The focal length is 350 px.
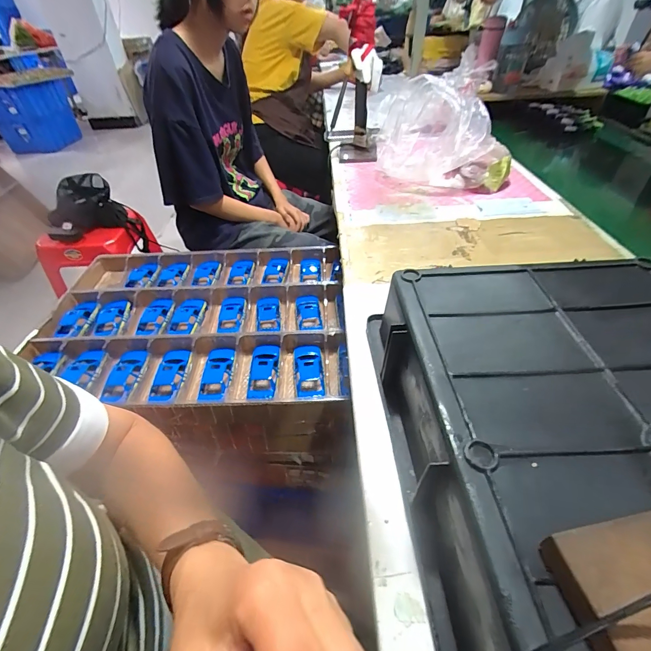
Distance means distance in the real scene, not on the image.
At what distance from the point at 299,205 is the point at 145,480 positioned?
1037 mm

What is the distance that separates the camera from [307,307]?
72.2 centimetres

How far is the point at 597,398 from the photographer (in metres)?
0.256

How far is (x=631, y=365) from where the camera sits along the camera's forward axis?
27.5 cm

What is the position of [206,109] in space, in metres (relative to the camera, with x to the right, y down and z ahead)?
(-0.302, -0.545, 0.884)

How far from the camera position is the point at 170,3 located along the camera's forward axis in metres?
0.817

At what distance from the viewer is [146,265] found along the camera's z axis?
853mm

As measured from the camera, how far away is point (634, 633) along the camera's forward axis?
0.487 feet

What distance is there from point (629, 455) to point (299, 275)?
2.354 ft

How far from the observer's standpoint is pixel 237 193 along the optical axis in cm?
104.3

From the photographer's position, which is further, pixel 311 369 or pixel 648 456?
pixel 311 369

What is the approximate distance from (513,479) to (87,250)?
144.1cm

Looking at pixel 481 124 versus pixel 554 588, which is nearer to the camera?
pixel 554 588

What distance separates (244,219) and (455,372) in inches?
35.62

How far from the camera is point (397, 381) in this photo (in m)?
0.359

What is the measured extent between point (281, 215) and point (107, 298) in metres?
0.555

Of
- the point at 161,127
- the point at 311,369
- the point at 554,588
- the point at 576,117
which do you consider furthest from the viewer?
the point at 576,117

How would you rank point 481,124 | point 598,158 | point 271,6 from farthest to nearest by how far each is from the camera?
point 271,6, point 598,158, point 481,124

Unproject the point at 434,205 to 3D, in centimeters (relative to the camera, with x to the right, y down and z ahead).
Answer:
(21.0, -23.2, 68.3)

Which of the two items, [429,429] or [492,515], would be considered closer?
[492,515]

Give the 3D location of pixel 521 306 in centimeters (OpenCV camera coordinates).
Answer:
(18.0, -1.7, 32.6)

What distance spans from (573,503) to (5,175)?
2967mm

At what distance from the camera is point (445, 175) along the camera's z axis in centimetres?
73.8
